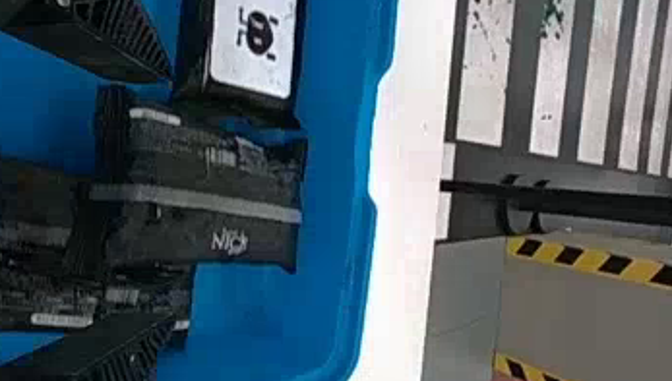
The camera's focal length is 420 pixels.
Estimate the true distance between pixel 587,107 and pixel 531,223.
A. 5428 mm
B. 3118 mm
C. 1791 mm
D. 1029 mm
D
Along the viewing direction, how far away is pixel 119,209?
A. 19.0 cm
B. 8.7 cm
A
